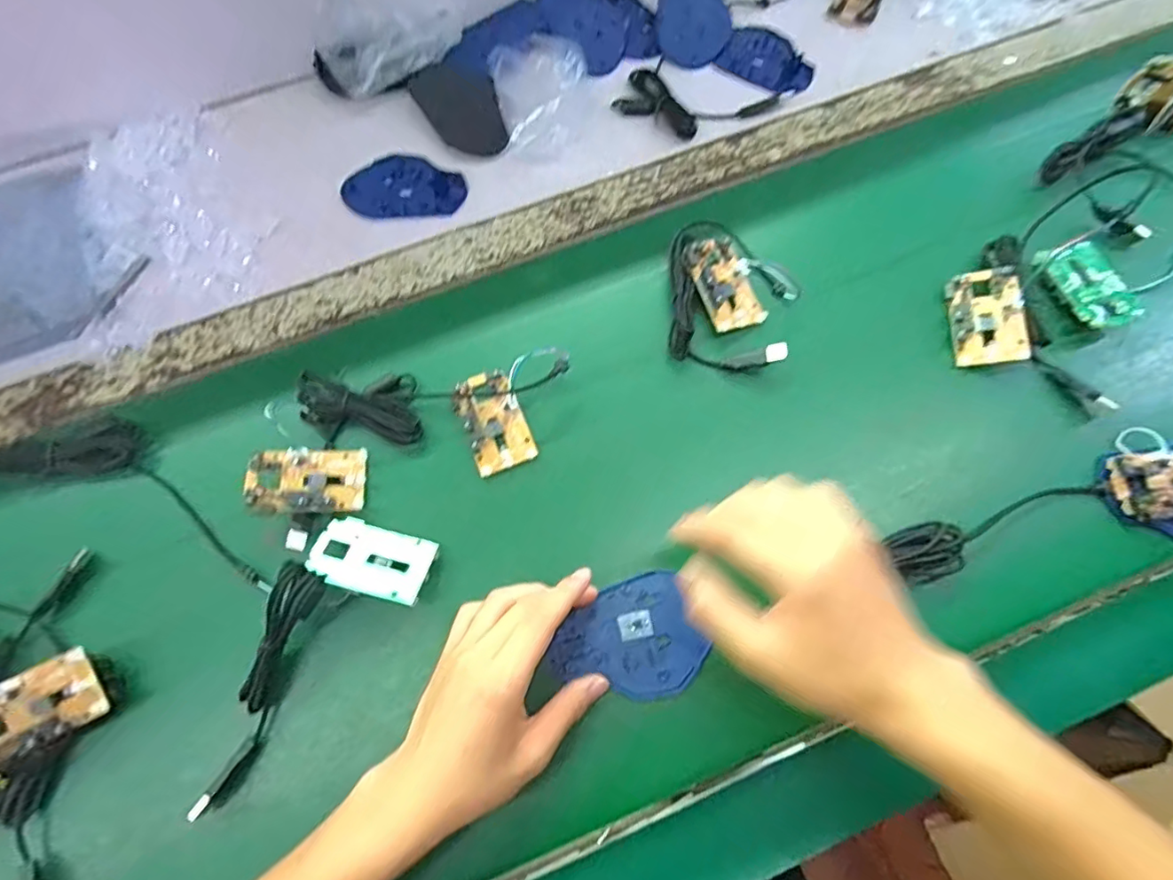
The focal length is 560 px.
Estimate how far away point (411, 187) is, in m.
0.493
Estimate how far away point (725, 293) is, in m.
0.427
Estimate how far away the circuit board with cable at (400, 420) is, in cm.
40.8
